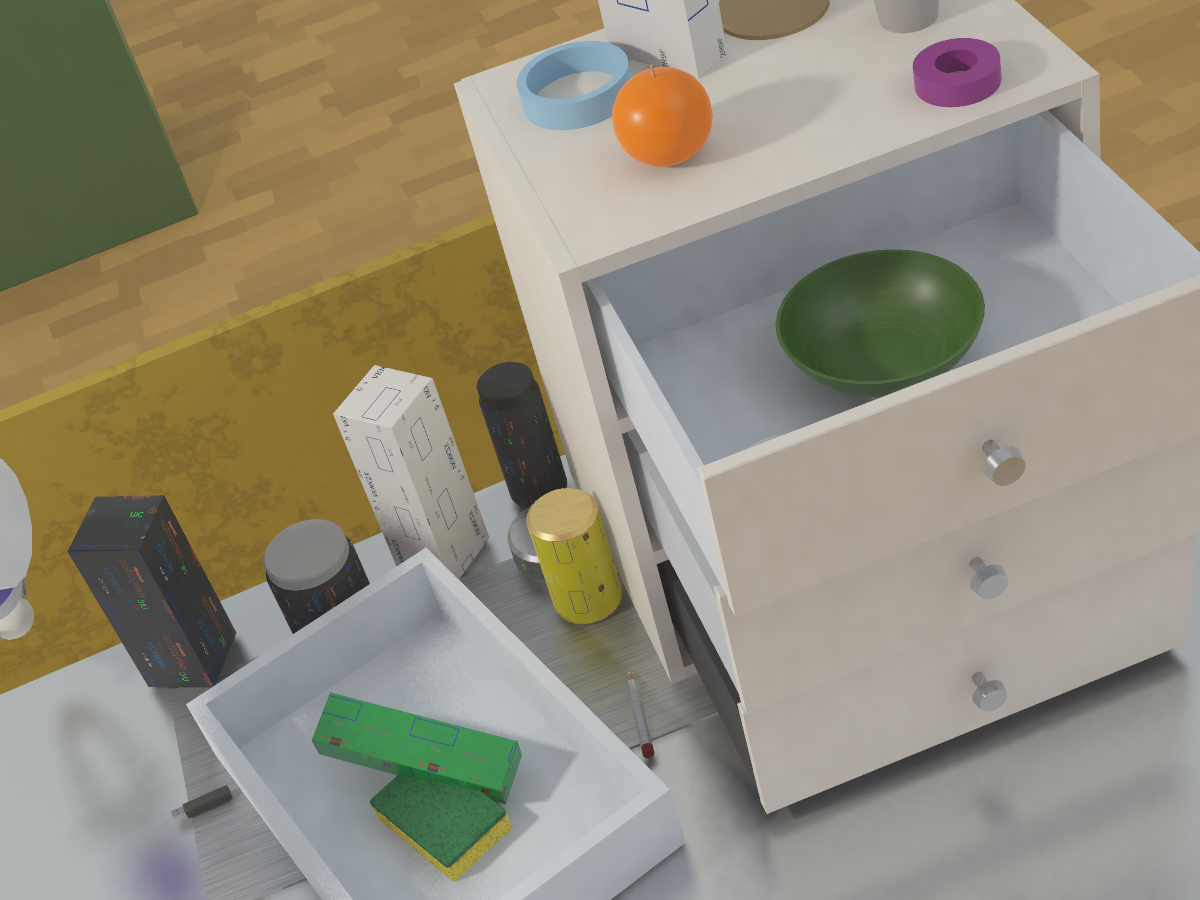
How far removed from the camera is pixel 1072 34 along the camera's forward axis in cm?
353.3

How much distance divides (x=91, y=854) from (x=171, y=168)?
7.532ft

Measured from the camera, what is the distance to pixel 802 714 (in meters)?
1.37

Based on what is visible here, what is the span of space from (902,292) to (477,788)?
1.786ft

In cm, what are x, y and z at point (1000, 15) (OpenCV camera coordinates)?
(31.5, -34.2, 138.6)

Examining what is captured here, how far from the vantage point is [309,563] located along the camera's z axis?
1625mm

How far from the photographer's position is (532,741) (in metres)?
1.55

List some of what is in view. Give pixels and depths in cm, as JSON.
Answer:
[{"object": "bowl", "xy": [880, 321], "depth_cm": 137.1}, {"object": "can", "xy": [574, 555], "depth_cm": 157.8}]

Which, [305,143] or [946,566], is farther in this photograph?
[305,143]

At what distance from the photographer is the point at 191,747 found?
163.4 centimetres

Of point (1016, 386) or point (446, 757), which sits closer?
point (1016, 386)

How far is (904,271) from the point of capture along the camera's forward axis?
136.7 cm

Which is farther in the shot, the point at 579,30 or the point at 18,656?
the point at 579,30

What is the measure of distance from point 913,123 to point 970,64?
0.07 m

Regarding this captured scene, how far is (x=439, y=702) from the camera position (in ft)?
5.28

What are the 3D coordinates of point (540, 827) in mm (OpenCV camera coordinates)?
(-50, 319, 1487)

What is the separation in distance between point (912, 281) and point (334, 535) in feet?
1.98

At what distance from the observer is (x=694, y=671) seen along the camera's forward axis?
157.3 cm
